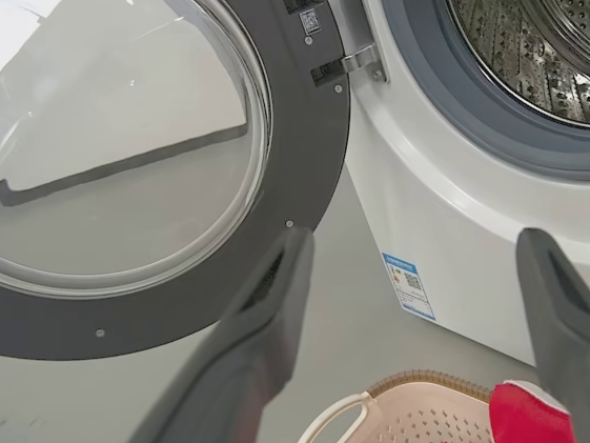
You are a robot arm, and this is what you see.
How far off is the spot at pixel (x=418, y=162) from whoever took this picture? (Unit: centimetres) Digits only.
53
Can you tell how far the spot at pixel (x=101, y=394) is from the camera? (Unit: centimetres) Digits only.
87
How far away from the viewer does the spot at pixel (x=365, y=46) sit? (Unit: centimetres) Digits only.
49
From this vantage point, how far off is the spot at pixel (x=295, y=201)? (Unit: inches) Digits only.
20
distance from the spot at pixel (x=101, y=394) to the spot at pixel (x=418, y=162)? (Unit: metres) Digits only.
0.62
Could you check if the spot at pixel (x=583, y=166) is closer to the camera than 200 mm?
No.
